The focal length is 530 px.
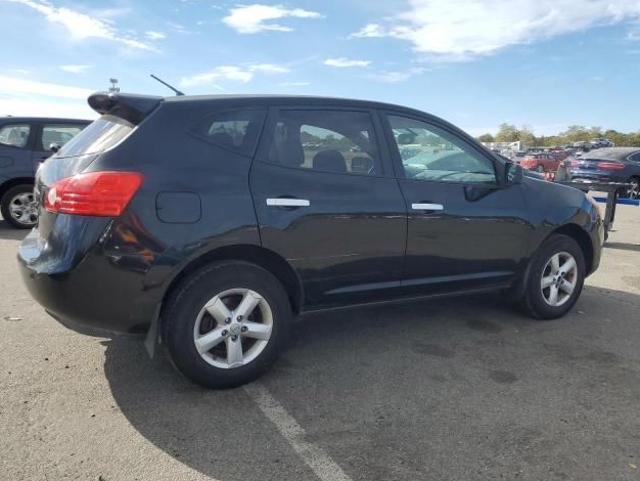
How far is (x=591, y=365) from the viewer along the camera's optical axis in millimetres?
3634

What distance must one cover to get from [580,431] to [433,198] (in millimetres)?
1708

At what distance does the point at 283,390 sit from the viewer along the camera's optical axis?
3173 mm

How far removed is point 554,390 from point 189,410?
2187mm

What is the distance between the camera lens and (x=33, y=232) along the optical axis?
3.20 metres

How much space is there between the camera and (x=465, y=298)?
5193 millimetres

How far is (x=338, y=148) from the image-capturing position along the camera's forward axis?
11.3ft

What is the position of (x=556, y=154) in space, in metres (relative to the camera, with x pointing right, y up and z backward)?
(15.93, 5.81, -35.47)

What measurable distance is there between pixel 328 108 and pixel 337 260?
1009mm

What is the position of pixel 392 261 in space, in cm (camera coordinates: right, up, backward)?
(49, -14, -358)

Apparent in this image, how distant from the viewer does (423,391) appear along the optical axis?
319cm

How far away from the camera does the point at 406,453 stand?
8.38ft

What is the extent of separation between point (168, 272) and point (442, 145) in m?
2.26

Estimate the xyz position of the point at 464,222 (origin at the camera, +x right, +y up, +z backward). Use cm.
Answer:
(106, 13, -387)

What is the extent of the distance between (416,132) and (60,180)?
2379 mm

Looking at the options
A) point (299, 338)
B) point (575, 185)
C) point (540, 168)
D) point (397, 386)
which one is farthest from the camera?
point (540, 168)

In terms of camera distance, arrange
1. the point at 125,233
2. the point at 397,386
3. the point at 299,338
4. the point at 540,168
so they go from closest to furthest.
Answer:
the point at 125,233, the point at 397,386, the point at 299,338, the point at 540,168

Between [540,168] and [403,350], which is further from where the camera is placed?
[540,168]

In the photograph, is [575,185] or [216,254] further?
[575,185]

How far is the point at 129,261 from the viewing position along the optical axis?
272cm

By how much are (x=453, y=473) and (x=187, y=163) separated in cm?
205

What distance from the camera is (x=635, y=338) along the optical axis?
13.8 ft

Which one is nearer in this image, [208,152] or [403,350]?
[208,152]
